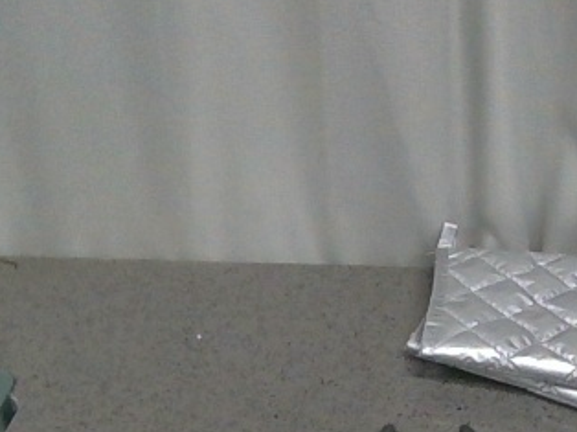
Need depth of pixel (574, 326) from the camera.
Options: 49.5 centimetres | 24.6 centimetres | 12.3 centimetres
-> 49.5 centimetres
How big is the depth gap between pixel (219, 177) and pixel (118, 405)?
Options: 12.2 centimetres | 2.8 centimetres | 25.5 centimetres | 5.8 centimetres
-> 12.2 centimetres
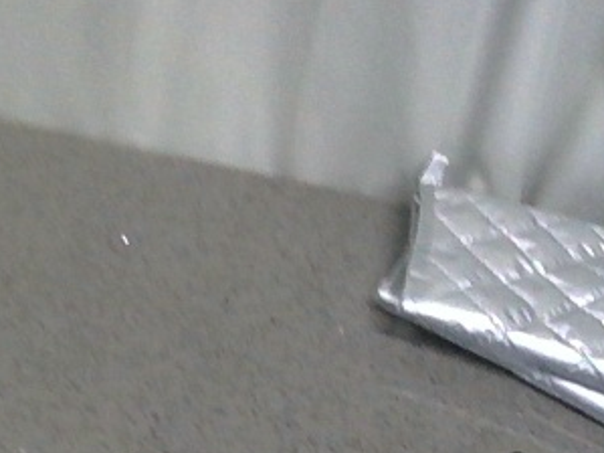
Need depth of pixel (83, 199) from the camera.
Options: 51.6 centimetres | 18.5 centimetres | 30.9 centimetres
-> 51.6 centimetres
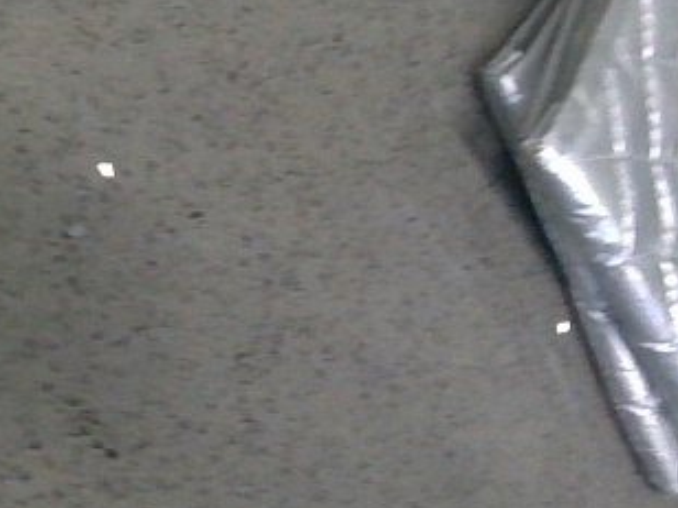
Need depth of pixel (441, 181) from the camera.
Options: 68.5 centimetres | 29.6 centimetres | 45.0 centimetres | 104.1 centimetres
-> 29.6 centimetres
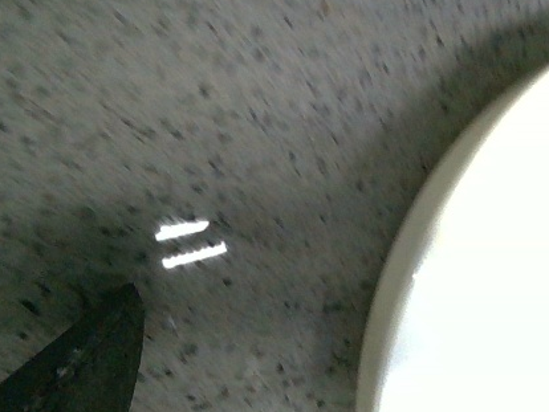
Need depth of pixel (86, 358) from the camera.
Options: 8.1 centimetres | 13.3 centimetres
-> 8.1 centimetres
